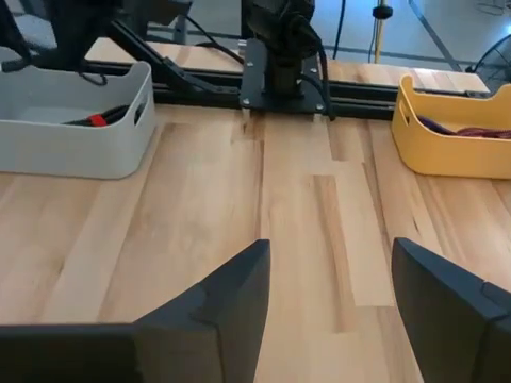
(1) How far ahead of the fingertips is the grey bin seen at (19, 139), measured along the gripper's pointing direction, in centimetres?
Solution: About 24.4 cm.
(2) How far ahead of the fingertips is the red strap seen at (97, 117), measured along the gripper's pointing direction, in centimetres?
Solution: About 33.0 cm.
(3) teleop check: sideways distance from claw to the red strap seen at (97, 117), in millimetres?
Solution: 262 mm left.
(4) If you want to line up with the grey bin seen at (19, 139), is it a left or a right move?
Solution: Left.
